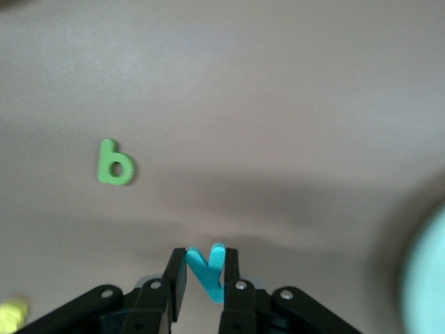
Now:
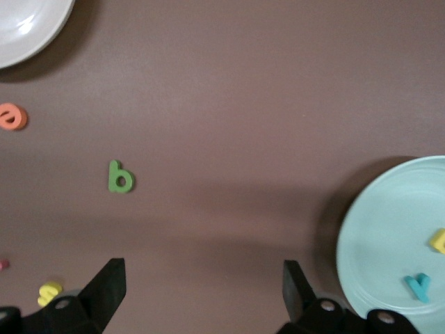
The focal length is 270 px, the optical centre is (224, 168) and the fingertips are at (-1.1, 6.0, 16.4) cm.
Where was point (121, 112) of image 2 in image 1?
[119, 71]
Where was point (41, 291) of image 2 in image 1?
[0, 312]
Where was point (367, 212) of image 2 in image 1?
out of view
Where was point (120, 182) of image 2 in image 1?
[115, 170]
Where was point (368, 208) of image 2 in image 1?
out of view
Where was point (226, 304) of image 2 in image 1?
out of view
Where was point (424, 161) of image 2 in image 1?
out of view
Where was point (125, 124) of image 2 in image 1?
[125, 89]
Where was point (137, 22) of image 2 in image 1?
out of view
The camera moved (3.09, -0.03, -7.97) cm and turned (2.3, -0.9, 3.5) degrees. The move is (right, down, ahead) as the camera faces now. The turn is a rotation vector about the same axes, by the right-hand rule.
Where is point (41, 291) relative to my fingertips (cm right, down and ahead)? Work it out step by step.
Match in image 1: (0, 312)
Lens distortion: small
With the camera's turn undone = (0, 312) rotated by (-2.3, 0.9, -3.5) degrees = (12, 338)
Disparity in y = 338 − 291 = 47 px
Pixels from centre = 338 − 168 = 170 px
Depth = (focal length × move down − pixels from centre × move ahead) / disparity = (270 × (-0.03) − 170 × (-7.97)) / 47 = (-8.1 − (-1354.9)) / 47 = 1346.8 / 47 = 28.7 cm
Right of the camera ≈ -19.7 cm
Down from the camera ≈ 13.3 cm
From the fingertips = (right, down, depth) − fingertips = (-19.7, 13.3, 28.7) − (-1.1, 6.0, 16.4) = (-18.6, 7.3, 12.3) cm
Is that point where the fingertips would close? no
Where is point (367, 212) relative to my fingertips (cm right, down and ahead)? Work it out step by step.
Match in image 1: out of view, so can't triangulate
Estimated depth ≈ 28.1 cm
Right of the camera ≈ 15.1 cm
Down from the camera ≈ 4.7 cm
From the fingertips = (right, down, depth) − fingertips = (15.1, 4.7, 28.1) − (-1.1, 6.0, 16.4) = (16.2, -1.3, 11.7) cm
Is that point where the fingertips would close? no
